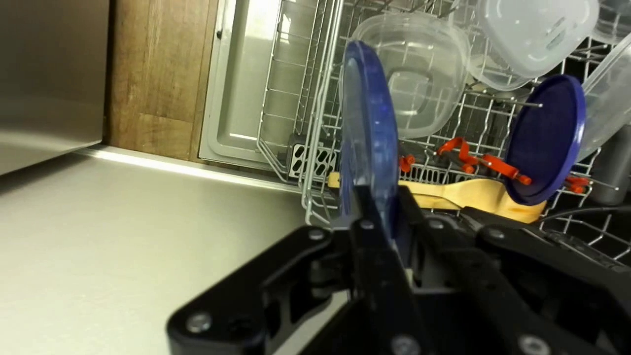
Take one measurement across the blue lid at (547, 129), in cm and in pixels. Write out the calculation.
Actual span ≈ 18.0 cm
Edges: (528, 205), (562, 75)
Span in pixels = √((562 − 528)² + (205 − 75)²) = 134 px
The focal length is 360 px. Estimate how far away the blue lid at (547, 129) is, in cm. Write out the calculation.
Distance = focal length × actual span / span in pixels = 360 × 18.0 / 134 = 48.4 cm
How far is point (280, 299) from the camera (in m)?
0.10
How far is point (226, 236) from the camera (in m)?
0.68
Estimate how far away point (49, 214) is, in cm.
61.8
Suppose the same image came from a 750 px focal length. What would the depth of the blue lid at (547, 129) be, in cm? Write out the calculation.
Distance = focal length × actual span / span in pixels = 750 × 18.0 / 134 = 100.7 cm
